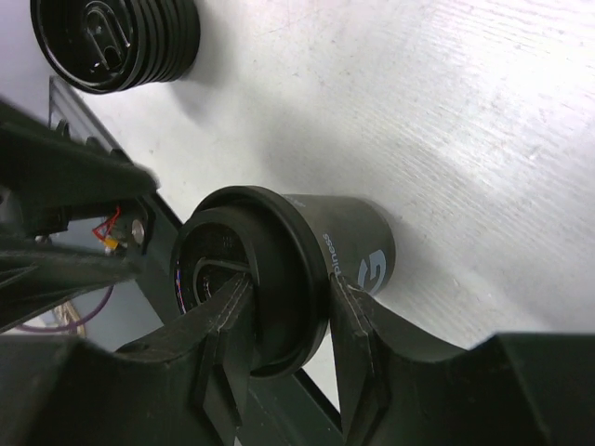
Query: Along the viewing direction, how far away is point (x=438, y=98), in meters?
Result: 0.187
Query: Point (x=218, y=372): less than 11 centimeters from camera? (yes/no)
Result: Yes.
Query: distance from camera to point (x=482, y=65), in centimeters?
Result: 17.1
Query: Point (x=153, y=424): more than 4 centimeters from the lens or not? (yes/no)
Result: Yes.
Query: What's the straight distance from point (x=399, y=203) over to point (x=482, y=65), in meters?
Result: 0.080
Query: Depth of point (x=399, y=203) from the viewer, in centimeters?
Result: 21.1
